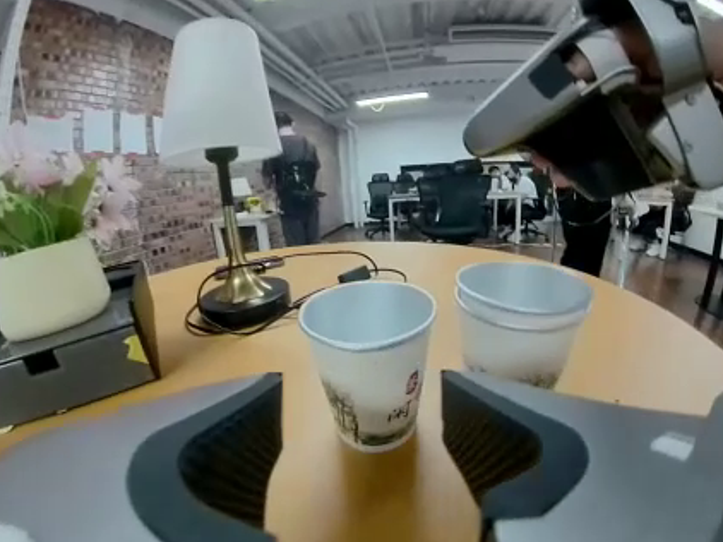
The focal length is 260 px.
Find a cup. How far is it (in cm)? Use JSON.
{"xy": [367, 331], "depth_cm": 16.4}
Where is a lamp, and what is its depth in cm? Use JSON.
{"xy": [218, 112], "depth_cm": 23.3}
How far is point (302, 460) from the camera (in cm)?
12.6
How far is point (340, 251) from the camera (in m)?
0.631
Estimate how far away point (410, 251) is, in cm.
59.9
